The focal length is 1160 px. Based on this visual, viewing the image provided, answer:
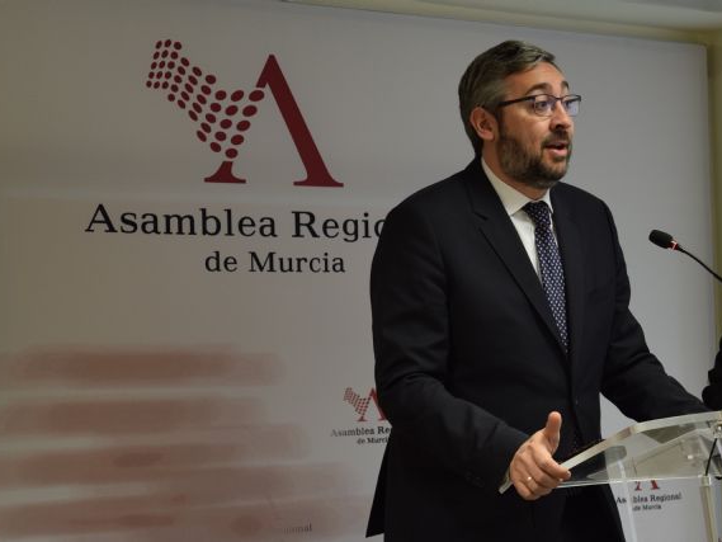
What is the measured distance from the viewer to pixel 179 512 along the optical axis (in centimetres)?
395

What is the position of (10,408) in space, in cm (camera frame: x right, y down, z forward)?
(-113, 44, 373)

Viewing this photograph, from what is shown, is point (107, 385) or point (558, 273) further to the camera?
point (107, 385)

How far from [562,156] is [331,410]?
5.98 feet

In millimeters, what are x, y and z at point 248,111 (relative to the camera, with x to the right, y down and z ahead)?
(-412, -583, 4212)

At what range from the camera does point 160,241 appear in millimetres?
4022

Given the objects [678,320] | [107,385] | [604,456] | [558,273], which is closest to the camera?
[604,456]

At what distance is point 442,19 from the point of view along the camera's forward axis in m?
4.60

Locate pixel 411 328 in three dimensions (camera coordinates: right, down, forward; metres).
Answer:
(0.11, 0.12, 2.51)

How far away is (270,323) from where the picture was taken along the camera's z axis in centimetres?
415

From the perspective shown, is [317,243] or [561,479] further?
[317,243]

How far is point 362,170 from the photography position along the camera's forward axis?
440 centimetres

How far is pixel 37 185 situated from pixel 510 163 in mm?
1807

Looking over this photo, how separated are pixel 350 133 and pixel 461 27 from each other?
684 millimetres

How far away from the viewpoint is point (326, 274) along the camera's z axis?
14.0ft

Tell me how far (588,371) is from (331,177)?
6.24 ft

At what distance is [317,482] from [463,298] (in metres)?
1.82

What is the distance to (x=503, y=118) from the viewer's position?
274cm

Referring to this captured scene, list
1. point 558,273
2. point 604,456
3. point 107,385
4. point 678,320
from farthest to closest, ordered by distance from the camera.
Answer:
point 678,320, point 107,385, point 558,273, point 604,456

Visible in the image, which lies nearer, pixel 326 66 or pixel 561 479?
pixel 561 479

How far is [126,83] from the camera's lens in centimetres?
402

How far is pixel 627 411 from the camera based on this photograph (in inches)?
108

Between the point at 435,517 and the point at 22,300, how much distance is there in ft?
6.04
